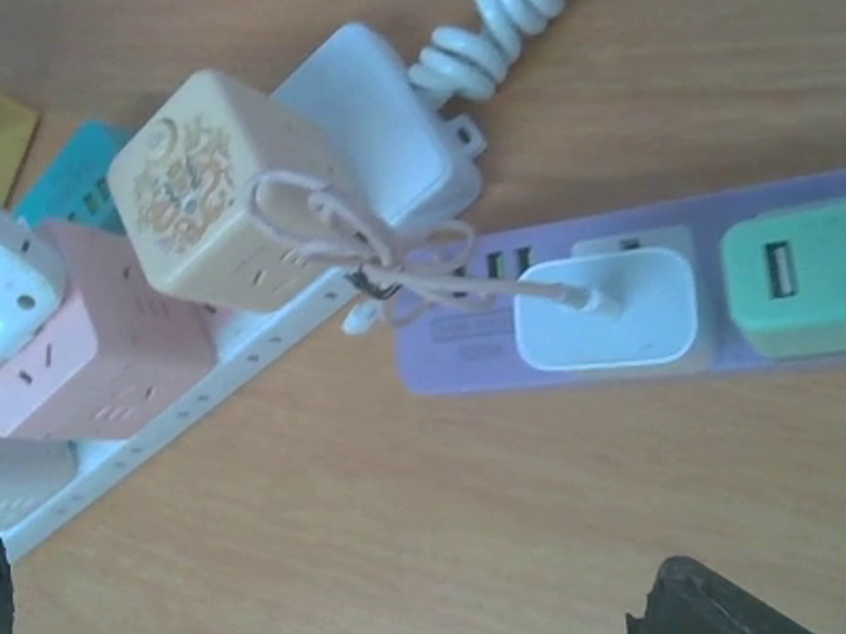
<question>If a sonar at the camera pinged, whose echo would come back last, the purple power strip or the green plug?</question>
<answer>The purple power strip.</answer>
<question>Consider two claims. First: the green plug is farther from the lens than the purple power strip. Second: the purple power strip is farther from the lens than the green plug. Which one is correct, the first claim or the second claim?</question>
<answer>The second claim.</answer>
<question>Horizontally in the camera view, the space between the green plug and the purple power strip lies on which side of the green plug, left or right?</question>
<answer>Left.</answer>
<question>If a cursor moved straight across the picture from right to left, would it pass the purple power strip before the green plug?</question>
<answer>No.</answer>
